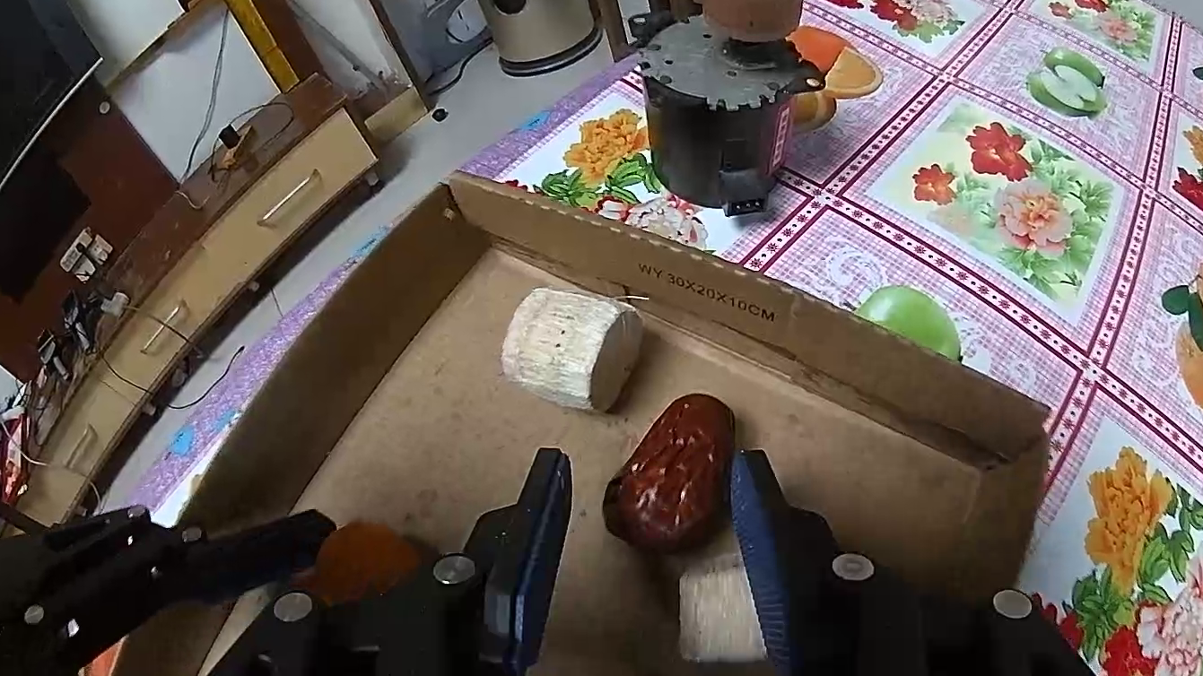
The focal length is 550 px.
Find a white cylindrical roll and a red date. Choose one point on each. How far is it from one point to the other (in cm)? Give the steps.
White cylindrical roll: pixel (574, 348), depth ~ 14.6 cm
Red date: pixel (673, 487), depth ~ 12.8 cm
Gap in the image plane ~ 4.1 cm
Depth gap = 14.6 - 12.8 = 1.8 cm
Total distance = sqrt(gap in the image plane**2 + depth gap**2) = sqrt(4.1**2 + 1.8**2) = 4.5 cm
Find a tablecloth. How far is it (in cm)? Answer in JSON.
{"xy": [1081, 209], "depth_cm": 17.9}
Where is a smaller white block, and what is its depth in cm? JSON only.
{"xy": [718, 608], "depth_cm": 10.9}
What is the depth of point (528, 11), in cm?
157.5
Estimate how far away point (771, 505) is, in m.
0.097
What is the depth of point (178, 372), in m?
1.350
